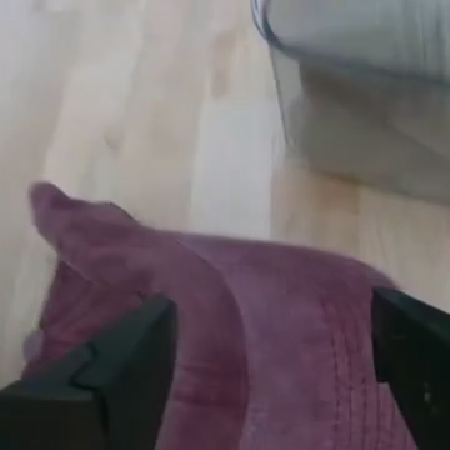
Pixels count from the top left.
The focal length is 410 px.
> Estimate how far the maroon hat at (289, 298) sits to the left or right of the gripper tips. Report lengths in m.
Right: 0.015 m
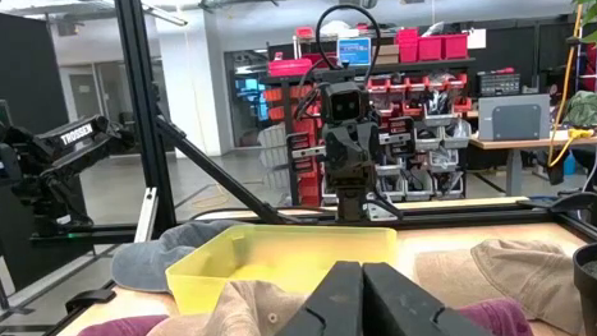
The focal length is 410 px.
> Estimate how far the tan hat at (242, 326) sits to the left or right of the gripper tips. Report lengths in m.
Left: 0.067 m
